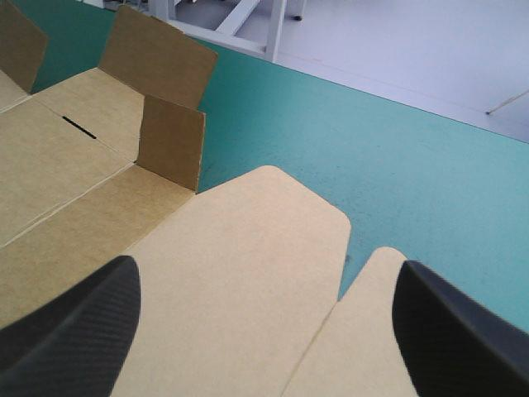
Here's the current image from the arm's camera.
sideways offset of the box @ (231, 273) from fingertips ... left by 33 mm
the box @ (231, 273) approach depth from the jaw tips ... 233 mm
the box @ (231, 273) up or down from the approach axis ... down
